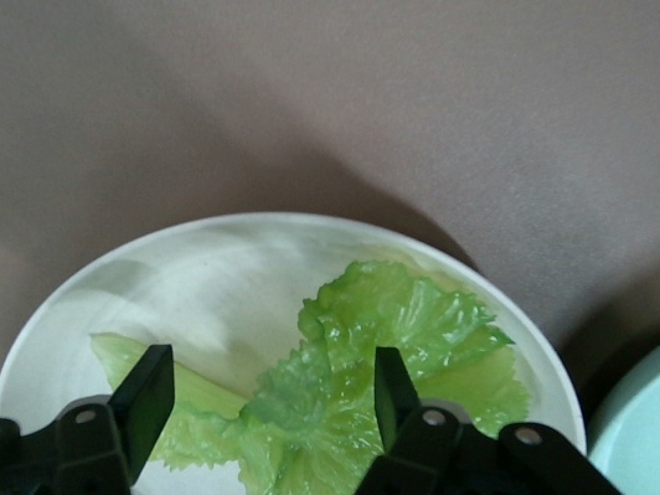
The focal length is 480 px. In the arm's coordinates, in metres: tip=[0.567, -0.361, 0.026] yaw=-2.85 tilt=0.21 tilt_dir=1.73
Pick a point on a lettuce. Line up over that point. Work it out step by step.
Lettuce: at (303, 438)
Spot straight below the gripper: (275, 365)
Gap right in the image ≈ 0.010 m
Gap up in the image ≈ -0.029 m
Image right, in the arm's axes = (cos(yaw), sin(yaw)) = (cos(-2.85), sin(-2.85)) = (-0.958, -0.287)
Image up, in the arm's axes = (-sin(yaw), cos(yaw)) = (0.287, -0.958)
Move = gap right × image right + gap up × image up = 0.010 × (-0.958, -0.287) + (-0.029) × (0.287, -0.958) = (-0.018, 0.025) m
Goal = tip + move = (0.567, -0.361) + (-0.018, 0.025) = (0.549, -0.336) m
Distance to move = √((-0.018)² + 0.025²) = 0.031 m
Lined up to begin with (within 0.02 m)? 0.031 ≥ 0.02, so no
